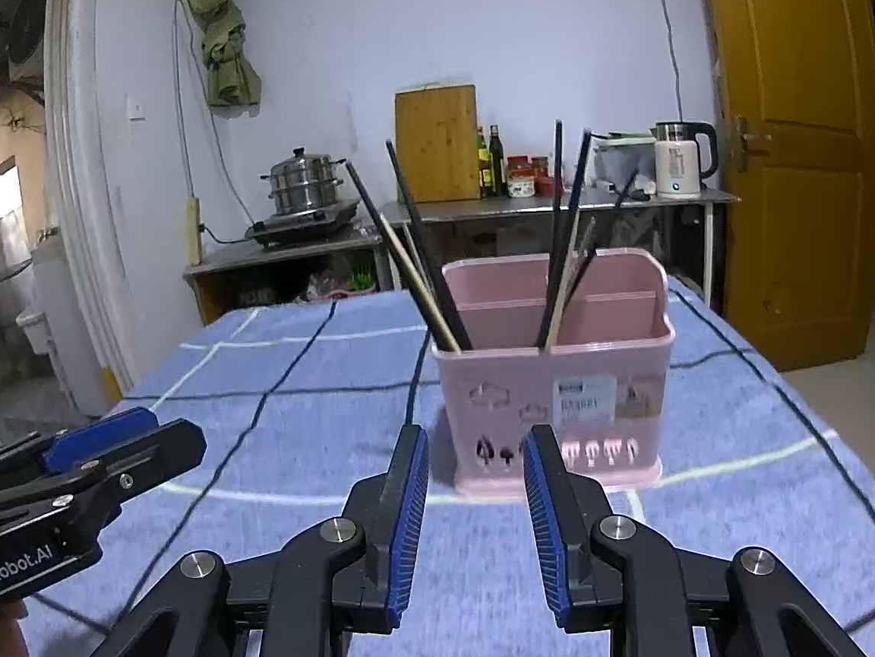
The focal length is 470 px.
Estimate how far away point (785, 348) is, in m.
1.540
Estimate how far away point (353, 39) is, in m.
1.531
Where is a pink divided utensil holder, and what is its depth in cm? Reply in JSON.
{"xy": [599, 388], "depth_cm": 26.6}
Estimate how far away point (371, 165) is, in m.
1.715
